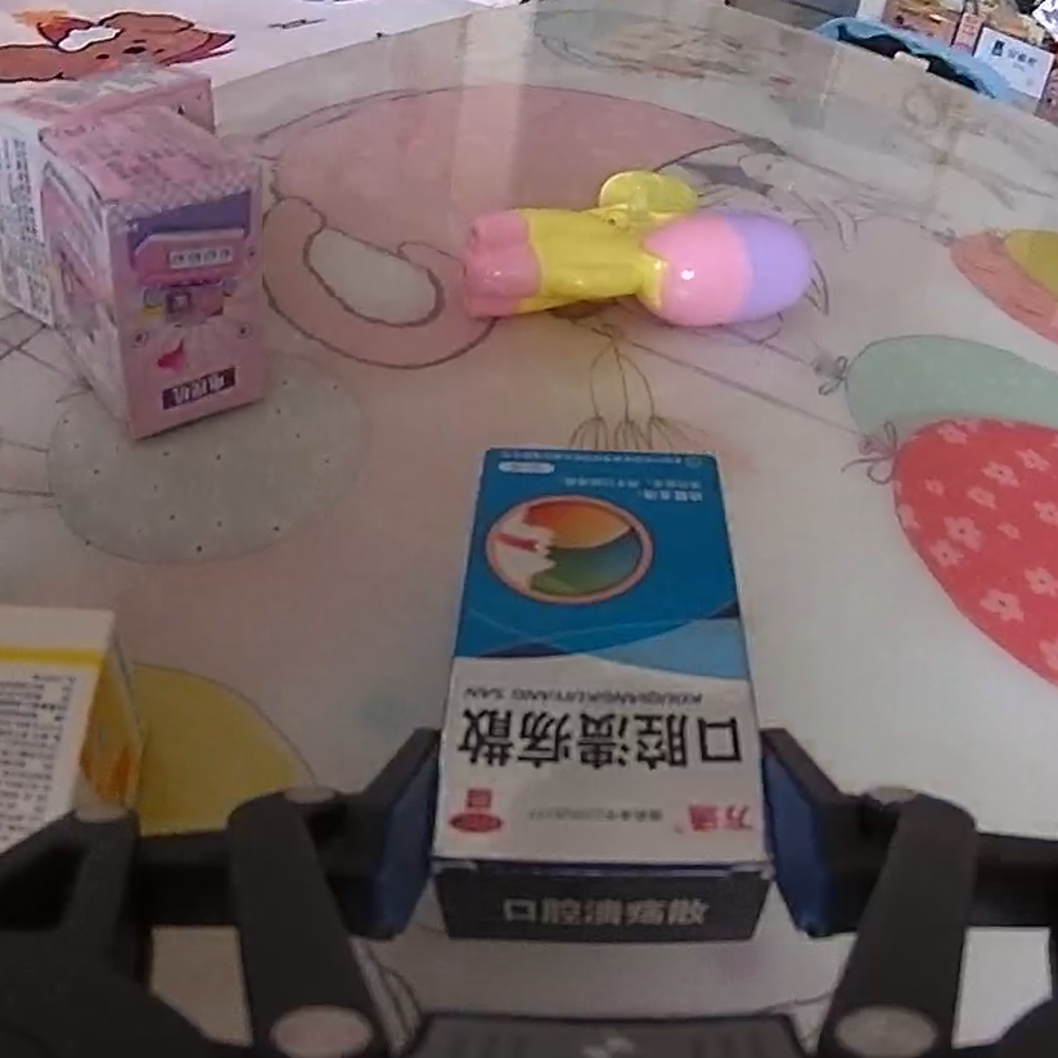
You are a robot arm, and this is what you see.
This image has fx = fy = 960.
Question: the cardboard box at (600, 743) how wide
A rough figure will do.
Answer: 42mm

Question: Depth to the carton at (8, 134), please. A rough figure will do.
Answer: 220mm

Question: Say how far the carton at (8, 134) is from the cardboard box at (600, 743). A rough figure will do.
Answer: 242mm

